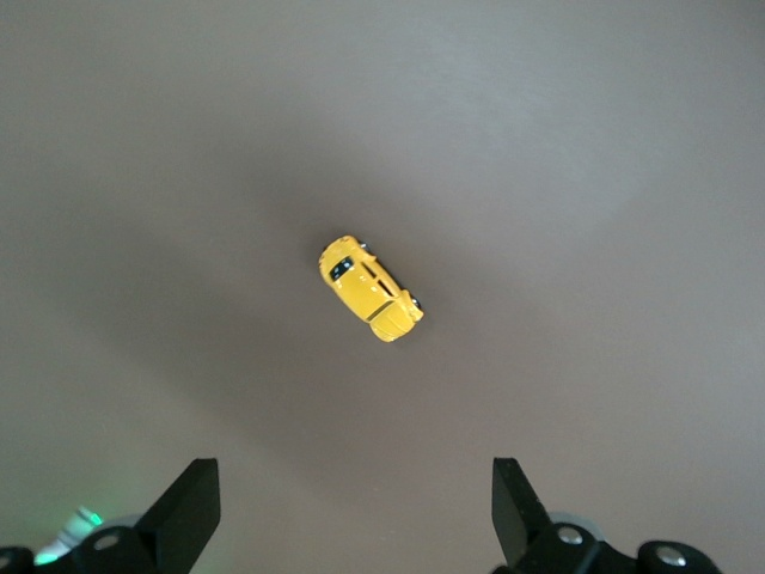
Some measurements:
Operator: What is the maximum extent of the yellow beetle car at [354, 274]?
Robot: 10.5 cm.
